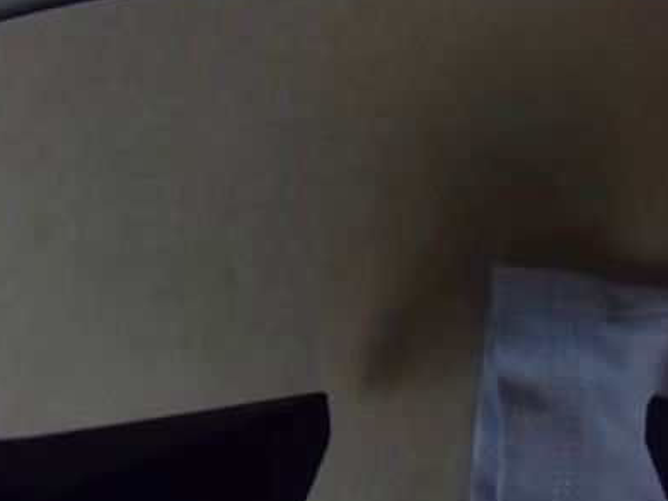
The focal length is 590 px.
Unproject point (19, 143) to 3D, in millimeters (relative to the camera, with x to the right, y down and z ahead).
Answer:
(-106, -34, 172)

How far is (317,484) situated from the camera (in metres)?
0.13

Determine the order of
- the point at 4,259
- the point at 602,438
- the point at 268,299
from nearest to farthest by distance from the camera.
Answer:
the point at 602,438
the point at 268,299
the point at 4,259

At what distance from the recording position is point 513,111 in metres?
0.14

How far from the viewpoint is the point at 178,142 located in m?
0.16

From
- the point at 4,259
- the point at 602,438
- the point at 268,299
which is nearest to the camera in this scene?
the point at 602,438

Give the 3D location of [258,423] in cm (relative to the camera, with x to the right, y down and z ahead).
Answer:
(-1.2, 2.5, 8.5)

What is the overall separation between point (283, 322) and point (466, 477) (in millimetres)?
55

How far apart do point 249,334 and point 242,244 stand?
2.2 centimetres

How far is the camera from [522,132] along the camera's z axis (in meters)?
0.14

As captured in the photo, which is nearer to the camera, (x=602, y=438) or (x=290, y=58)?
(x=602, y=438)

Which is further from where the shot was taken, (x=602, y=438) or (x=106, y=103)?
(x=106, y=103)

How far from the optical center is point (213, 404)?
0.14m

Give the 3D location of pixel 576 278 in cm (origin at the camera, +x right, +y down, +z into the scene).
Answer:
(5.5, 0.6, 12.6)

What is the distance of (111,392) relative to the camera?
14.6cm

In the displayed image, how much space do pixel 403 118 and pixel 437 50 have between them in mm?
21

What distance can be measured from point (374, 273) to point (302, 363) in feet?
0.09

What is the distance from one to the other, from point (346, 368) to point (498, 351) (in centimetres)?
3.5

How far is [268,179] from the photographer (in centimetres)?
14.7

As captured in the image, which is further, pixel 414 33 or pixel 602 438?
pixel 414 33

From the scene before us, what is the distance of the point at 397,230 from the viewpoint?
13.7 cm

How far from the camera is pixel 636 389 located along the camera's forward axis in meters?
0.12
